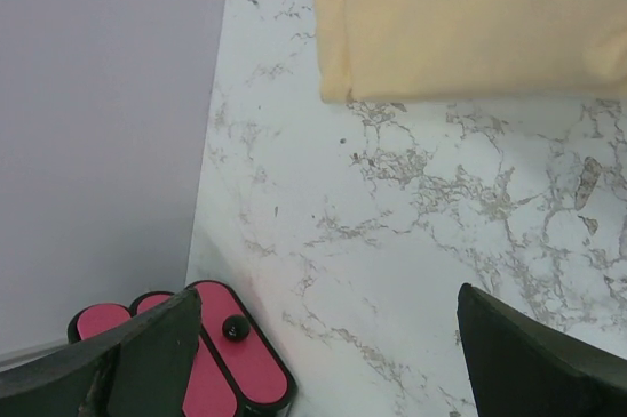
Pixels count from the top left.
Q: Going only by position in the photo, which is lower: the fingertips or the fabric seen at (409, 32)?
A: The fingertips
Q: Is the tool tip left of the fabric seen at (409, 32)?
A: Yes
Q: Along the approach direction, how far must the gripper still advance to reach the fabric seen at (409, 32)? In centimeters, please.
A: Roughly 17.2 centimeters
